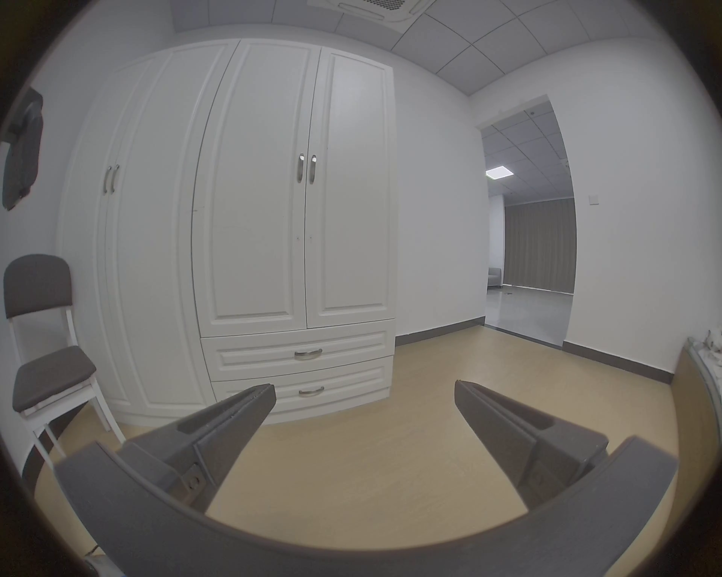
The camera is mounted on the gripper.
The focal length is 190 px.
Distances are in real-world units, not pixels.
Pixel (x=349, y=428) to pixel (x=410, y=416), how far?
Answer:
28.8 cm
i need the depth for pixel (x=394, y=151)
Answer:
74.7 cm
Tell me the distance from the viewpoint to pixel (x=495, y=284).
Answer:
487.8 cm
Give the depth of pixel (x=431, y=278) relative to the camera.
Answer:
163.5 cm
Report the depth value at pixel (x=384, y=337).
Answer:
85.8 cm
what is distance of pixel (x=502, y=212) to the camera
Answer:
444.4 cm
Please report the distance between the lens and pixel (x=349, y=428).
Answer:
72.8 cm
